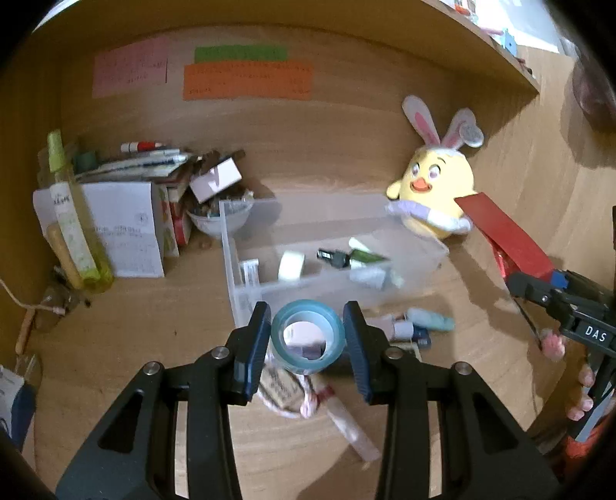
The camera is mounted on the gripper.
Question: distance the surface at (x=261, y=150) and the surface at (x=251, y=84)
Answer: about 11.7 centimetres

Question: distance the surface at (x=349, y=424) and the surface at (x=472, y=129)
Answer: about 49.8 centimetres

Question: distance the surface at (x=420, y=344) and the surface at (x=150, y=226)
Answer: about 33.0 centimetres

Question: The surface at (x=150, y=226) closer than 40 centimetres to the lens? (yes/no)
Answer: yes

Question: Which one is less deep in the scene, the surface at (x=349, y=424) or the surface at (x=251, y=84)?
Answer: the surface at (x=349, y=424)

Question: What's the distance to the surface at (x=420, y=344) from the camera position?
Answer: about 22.3 centimetres

